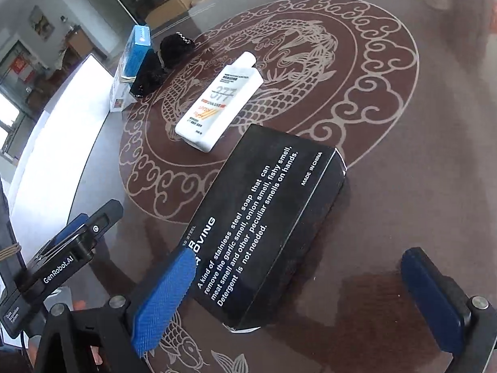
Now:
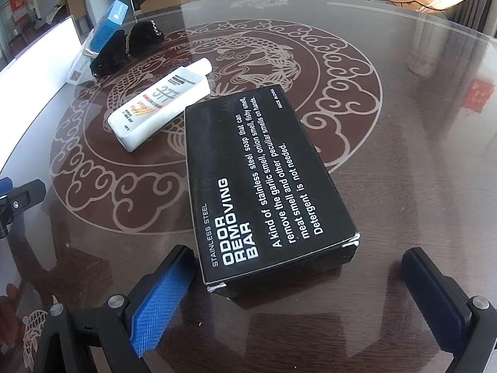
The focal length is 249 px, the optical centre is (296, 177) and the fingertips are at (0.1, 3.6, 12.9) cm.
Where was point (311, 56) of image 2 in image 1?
[342, 25]
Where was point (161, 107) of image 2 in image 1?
[225, 106]
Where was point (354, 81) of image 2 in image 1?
[388, 39]
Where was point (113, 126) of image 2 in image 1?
[183, 134]
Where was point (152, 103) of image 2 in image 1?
[214, 104]
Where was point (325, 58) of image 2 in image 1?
[355, 23]
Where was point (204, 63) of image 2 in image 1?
[248, 57]
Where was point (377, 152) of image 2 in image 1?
[427, 100]
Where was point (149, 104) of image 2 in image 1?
[211, 106]
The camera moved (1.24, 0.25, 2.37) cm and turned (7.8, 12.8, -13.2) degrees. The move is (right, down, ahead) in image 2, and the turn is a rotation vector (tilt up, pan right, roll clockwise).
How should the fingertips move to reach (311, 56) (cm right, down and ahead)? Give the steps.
Same point in image 1: (342, 25)
Lens distortion: too large to triangulate
Depth: about 23.9 cm
Right of the camera: about 1.6 cm
Down from the camera: about -12.6 cm
Offset = (right, down, depth) - fingertips = (1.6, -12.6, 23.9) - (0.1, 3.6, 12.9) = (1.5, -16.2, 11.0) cm
Would closing now pinch that exact spot? no
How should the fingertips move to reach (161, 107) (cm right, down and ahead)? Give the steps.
Same point in image 1: (225, 106)
Lens distortion: too large to triangulate
Depth: about 16.2 cm
Right of the camera: about -10.2 cm
Down from the camera: about -5.2 cm
Offset = (right, down, depth) - fingertips = (-10.2, -5.2, 16.2) - (0.1, 3.6, 12.9) = (-10.3, -8.8, 3.3) cm
Would closing now pinch that exact spot? no
